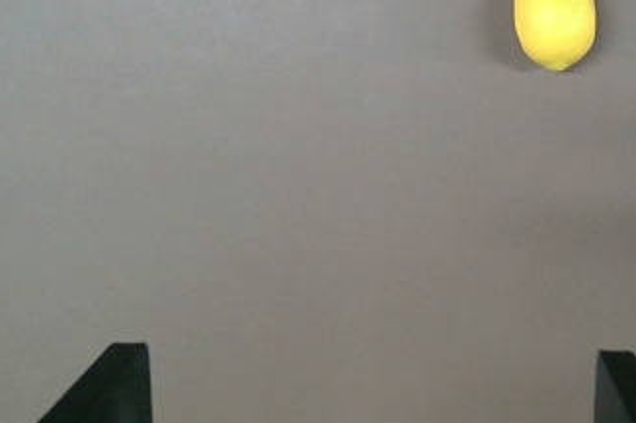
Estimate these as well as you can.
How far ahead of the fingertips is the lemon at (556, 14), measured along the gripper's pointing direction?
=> 41.8 cm.
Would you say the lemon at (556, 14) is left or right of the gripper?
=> Right.
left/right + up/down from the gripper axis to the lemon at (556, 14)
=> 11.2 cm to the right and 9.2 cm up.
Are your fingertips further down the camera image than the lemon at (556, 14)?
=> Yes.
